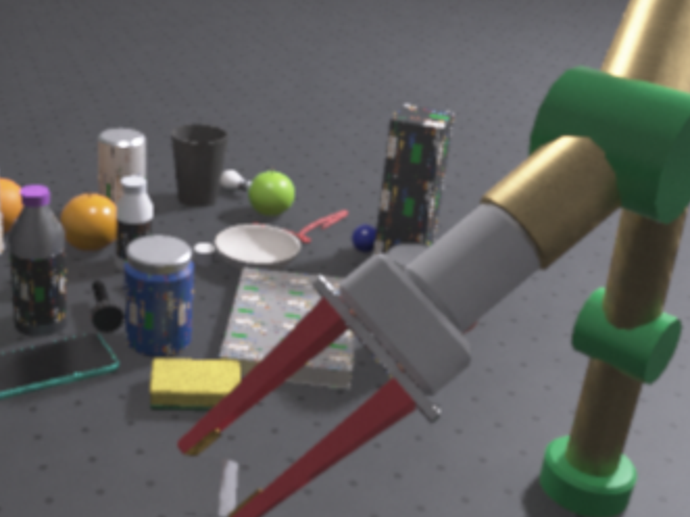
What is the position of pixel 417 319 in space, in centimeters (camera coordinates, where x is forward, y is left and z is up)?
(42.7, -3.3, -2.8)

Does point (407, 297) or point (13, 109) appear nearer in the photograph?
point (407, 297)

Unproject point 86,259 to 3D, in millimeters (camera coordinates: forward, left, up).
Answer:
(1169, 341, -2)

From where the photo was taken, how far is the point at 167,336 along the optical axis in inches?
38.17

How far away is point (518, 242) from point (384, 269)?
0.204 feet

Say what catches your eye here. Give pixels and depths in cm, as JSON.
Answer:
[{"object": "bottle", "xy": [38, 267], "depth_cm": 95.5}, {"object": "jar", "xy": [159, 297], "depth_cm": 94.4}, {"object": "phone", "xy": [38, 367], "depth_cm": 92.7}]

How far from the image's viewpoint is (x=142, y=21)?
2.41 m

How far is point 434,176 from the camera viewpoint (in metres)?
1.16

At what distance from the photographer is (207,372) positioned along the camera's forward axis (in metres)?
0.93

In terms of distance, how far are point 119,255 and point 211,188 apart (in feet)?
0.78

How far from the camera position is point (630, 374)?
77.9 cm

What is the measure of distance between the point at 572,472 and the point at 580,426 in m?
0.04

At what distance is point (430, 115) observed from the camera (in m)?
1.18

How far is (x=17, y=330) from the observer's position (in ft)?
3.27

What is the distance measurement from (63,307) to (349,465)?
0.38 metres

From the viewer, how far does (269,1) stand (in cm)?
279.5

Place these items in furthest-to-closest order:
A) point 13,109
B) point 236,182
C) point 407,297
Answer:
point 13,109, point 236,182, point 407,297
